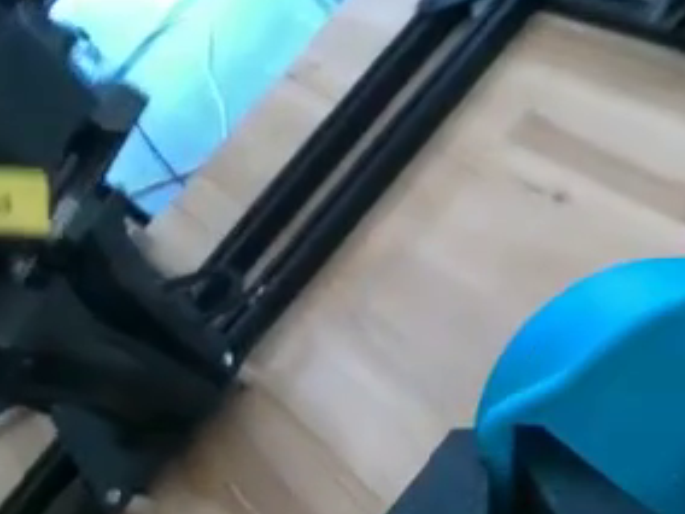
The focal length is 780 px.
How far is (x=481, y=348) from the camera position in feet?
1.39

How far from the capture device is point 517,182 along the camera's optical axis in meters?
0.47

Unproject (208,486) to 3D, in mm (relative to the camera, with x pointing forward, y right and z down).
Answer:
(480, -82, 141)

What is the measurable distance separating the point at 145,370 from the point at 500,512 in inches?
15.07

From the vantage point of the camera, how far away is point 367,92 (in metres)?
0.56

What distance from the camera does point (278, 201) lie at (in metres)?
0.55

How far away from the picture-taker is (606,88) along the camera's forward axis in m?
0.47

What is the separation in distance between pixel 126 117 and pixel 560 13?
320 millimetres

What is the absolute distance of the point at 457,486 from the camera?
0.267 feet

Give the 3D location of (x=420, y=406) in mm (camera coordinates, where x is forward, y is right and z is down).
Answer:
(424, 44, 83)

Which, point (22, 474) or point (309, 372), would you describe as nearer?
point (309, 372)

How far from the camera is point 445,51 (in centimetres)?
55.2

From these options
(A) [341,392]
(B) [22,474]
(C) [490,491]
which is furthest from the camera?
(B) [22,474]

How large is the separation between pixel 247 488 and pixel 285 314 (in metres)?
0.12

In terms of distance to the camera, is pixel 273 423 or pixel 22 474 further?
pixel 22 474

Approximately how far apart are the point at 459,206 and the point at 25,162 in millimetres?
273

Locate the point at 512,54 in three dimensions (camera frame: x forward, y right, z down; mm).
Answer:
(532, 116, -136)

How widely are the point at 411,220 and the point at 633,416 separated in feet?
1.32

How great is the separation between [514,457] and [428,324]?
36.3cm

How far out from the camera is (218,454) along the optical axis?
19.21 inches

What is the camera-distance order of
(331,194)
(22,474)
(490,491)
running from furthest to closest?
(22,474), (331,194), (490,491)

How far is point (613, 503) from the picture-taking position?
7.5cm

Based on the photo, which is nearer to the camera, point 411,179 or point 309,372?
point 309,372
